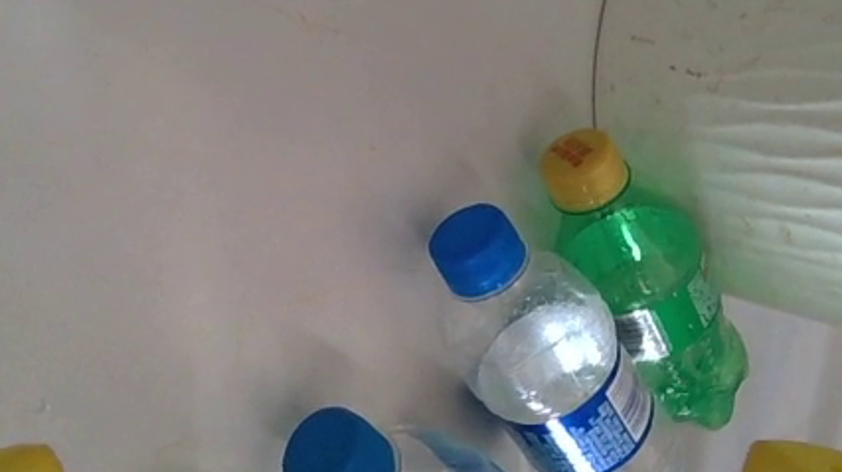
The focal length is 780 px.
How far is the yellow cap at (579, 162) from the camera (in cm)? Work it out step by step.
Real size ≈ 3.1 cm
Edges: (565, 134), (600, 205)
Size in the image = √((600 − 565)² + (205 − 134)²) = 79 px
Depth = focal length × real size ÷ size in the image = 780 × 3.1 ÷ 79 = 30.6 cm
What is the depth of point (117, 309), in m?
0.214
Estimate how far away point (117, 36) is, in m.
0.206
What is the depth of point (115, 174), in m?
0.210
